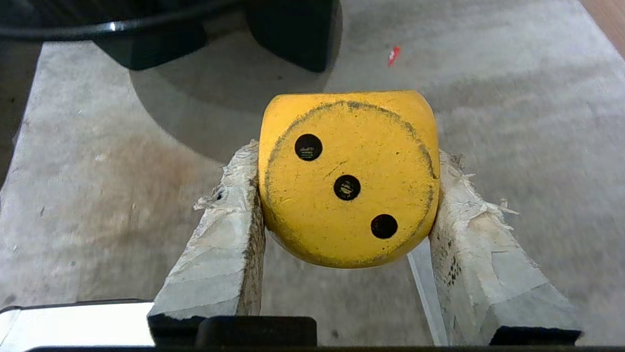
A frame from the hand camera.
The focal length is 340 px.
### Give me the range from the camera to pixel column 63, row 227. I need it in meters.
0.751 m.

### Give me the range from the camera to pixel column 609, row 264. I need it in meters.
0.610 m.

### Give me the range from the camera to pixel column 195, row 111. I need it in meters.
0.845 m.

### Give me the range from the camera to pixel column 78, row 243. I need it in meters.
0.731 m.

### Give me the range from the camera to pixel column 259, row 25. I need it in meters.
0.822 m.

### Give me the range from the camera to pixel column 606, row 237. I need it in meters.
0.629 m.

### What's the camera depth reading for pixel column 505, row 28 in meters?
0.859 m.

